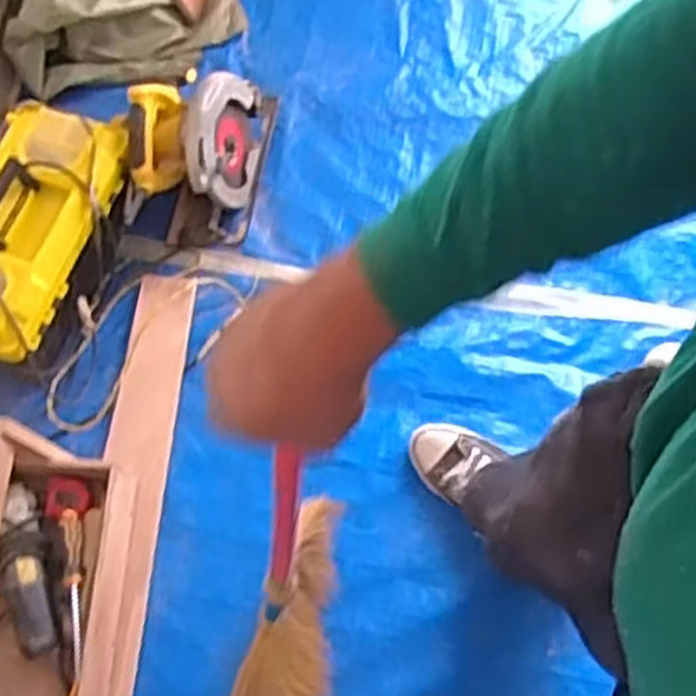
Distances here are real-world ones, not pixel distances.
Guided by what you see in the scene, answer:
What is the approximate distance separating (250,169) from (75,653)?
0.807 meters

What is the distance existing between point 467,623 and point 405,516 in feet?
0.565

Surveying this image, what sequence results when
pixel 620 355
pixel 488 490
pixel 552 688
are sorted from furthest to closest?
pixel 620 355
pixel 552 688
pixel 488 490

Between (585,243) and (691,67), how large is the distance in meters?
0.087

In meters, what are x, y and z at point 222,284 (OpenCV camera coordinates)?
(-0.193, -0.095, 1.479)

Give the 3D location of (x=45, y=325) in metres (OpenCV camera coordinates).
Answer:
(-0.434, -0.032, 1.367)

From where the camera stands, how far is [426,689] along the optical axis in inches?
51.35

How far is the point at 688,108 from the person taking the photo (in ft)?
1.247

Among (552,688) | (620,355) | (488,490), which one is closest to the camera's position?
(488,490)

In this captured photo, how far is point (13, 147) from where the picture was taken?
1.397m

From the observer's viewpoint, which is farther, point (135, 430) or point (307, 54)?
point (307, 54)

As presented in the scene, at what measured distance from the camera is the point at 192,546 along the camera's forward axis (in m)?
1.372

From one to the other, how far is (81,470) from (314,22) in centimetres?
87.5

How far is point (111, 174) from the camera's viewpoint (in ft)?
4.712

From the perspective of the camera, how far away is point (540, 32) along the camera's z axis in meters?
1.726

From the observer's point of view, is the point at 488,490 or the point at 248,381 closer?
the point at 248,381

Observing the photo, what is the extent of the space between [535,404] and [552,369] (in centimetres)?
5.8

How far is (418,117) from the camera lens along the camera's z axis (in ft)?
5.458

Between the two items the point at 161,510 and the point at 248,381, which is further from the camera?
the point at 161,510

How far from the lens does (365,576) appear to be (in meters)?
1.337

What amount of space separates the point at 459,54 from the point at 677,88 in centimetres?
141.1

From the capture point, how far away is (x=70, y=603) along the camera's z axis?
4.182ft

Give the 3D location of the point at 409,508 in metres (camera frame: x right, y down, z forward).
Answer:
(0.087, 0.232, 1.400)
